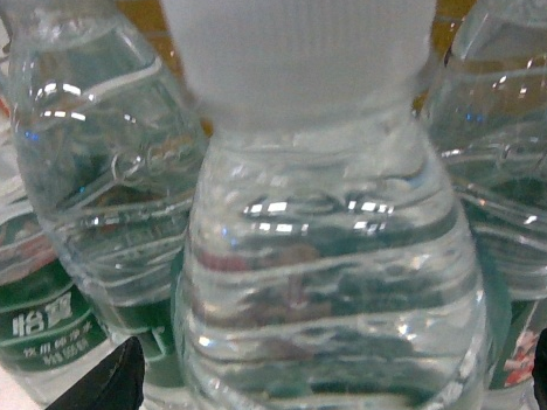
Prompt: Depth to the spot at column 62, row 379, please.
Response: 8.2 inches.

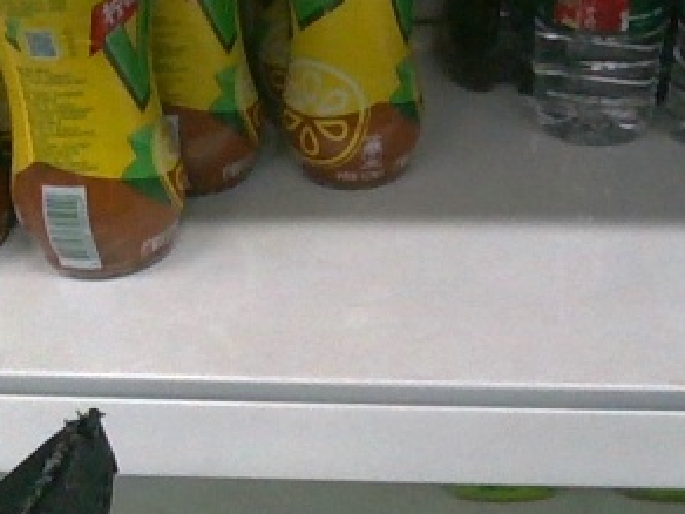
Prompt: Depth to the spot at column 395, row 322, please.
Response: 14.0 inches.

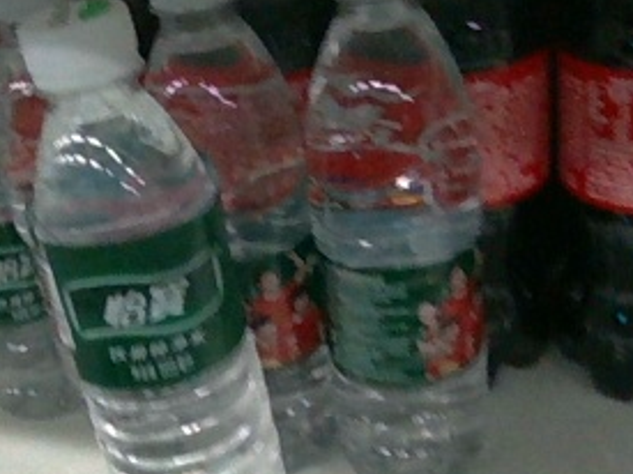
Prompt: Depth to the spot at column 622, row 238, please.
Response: 14.6 inches.

